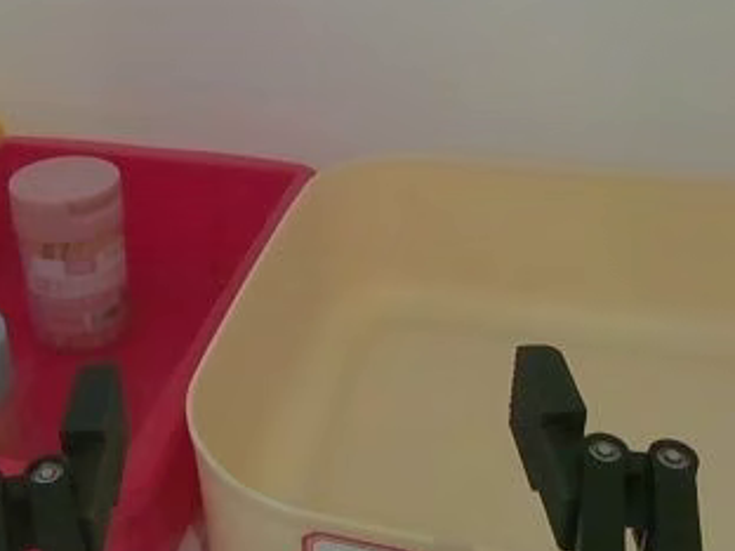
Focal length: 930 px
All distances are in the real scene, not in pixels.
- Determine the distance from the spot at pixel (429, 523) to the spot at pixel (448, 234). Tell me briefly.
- Estimated: 15.8 cm.
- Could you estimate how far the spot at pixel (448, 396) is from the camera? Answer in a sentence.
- I'd say 41.6 cm.
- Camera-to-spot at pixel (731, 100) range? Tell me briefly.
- Roughly 47.4 cm from the viewpoint.
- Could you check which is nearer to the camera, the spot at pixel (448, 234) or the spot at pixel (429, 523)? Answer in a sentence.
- The closer one is the spot at pixel (429, 523).
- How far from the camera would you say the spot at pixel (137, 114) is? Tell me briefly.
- 55.3 cm from the camera.
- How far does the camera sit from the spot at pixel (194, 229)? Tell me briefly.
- 47.3 cm, roughly.
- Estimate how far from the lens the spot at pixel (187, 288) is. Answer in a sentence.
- It's about 47.4 cm away.
